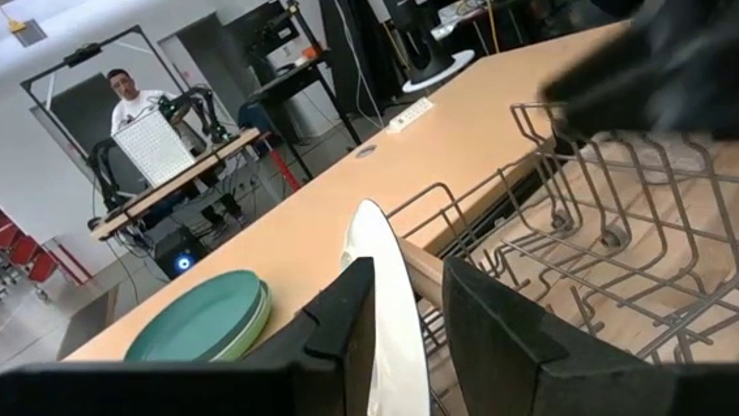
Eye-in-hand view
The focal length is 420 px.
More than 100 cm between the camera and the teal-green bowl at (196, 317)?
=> No
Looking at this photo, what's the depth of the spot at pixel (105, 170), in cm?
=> 293.6 cm
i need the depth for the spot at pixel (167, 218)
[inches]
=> 123.5 in
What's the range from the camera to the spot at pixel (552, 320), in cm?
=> 7.0 cm
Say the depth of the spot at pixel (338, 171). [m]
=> 1.287 m
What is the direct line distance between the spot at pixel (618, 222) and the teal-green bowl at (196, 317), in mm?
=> 713 mm
